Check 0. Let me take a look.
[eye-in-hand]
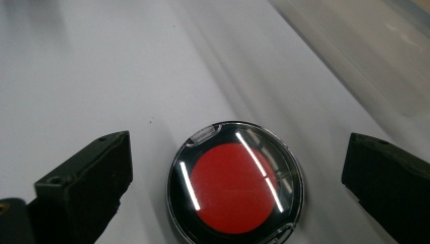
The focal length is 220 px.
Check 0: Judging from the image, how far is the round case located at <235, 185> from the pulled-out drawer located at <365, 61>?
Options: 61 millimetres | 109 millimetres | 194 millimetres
109 millimetres
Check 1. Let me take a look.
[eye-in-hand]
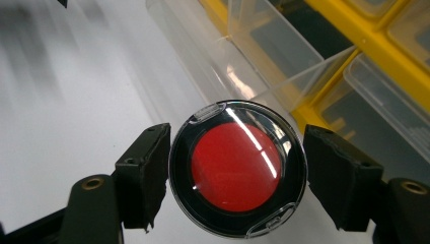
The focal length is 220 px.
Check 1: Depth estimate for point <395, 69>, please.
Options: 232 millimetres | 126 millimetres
126 millimetres
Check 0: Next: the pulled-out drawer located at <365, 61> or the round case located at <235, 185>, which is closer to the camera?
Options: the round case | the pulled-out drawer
the round case
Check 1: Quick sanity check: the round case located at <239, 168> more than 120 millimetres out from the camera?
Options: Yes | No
No
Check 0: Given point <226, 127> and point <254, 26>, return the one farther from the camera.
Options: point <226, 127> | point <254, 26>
point <254, 26>
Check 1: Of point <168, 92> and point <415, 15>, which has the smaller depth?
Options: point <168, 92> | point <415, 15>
point <415, 15>
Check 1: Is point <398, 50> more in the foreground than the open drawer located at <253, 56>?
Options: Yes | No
Yes
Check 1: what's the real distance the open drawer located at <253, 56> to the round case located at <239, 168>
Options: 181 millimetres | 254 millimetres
181 millimetres
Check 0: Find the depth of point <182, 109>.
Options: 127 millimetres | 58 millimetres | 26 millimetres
127 millimetres
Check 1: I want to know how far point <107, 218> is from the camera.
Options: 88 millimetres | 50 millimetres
50 millimetres
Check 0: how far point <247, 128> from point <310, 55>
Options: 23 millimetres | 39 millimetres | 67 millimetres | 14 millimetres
67 millimetres
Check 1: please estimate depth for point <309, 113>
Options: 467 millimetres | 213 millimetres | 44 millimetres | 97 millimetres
213 millimetres
